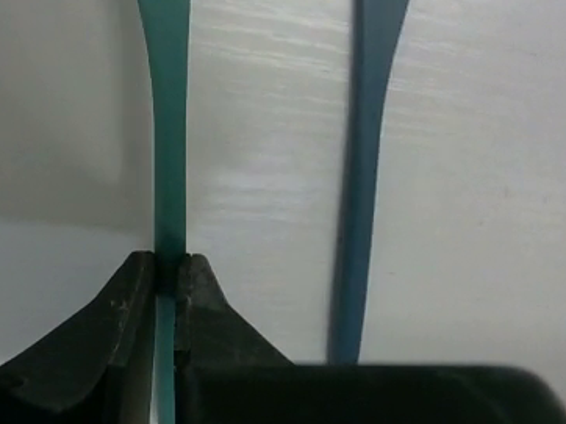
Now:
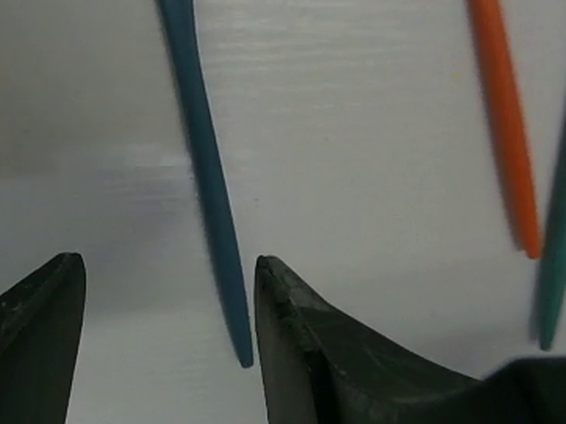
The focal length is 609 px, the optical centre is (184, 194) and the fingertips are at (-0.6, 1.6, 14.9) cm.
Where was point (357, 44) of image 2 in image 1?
[541, 131]
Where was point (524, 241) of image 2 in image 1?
out of view
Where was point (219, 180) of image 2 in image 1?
[364, 245]
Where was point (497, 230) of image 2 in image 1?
out of view
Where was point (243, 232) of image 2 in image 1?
[370, 299]
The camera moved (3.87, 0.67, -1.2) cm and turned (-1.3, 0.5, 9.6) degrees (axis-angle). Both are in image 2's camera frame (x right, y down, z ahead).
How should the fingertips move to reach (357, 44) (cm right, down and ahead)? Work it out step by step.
In image 1: (541, 131)
Lens distortion: small
Without the rotation = (541, 131) rotated by (1.3, -0.5, -9.6) degrees = (519, 59)
Shift in x = 519 − 357 = 162 px
Pixels from centre = 519 − 184 = 335 px
Depth = (focal length × move right − pixels from centre × move ahead) ÷ shift = (609 × 3.87 − 335 × (-1.2)) ÷ 162 = (2356.83 − (-402)) ÷ 162 = 2758.83 ÷ 162 = 17.0 cm
Right of the camera = (x − centre x) × depth ÷ focal length = (357 − 184) × 17.0 ÷ 609 = 4.8 cm
Down from the camera = (y − centre y) × depth ÷ focal length = (44 − 194) × 17.0 ÷ 609 = -4.2 cm
From the fingertips = (right, down, depth) − fingertips = (4.8, -4.2, 17.0) − (-0.6, 1.6, 14.9) = (5.4, -5.8, 2.1) cm
Between the fingers? no
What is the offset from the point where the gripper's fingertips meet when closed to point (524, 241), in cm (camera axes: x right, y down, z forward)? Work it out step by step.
In image 1: out of view, so can't triangulate
Depth ≈ 20.6 cm
Right of the camera ≈ 11.7 cm
Down from the camera ≈ 1.6 cm
From the fingertips = (right, down, depth) − fingertips = (11.7, 1.6, 20.6) − (-0.6, 1.6, 14.9) = (12.3, 0.0, 5.7) cm
Between the fingers? no
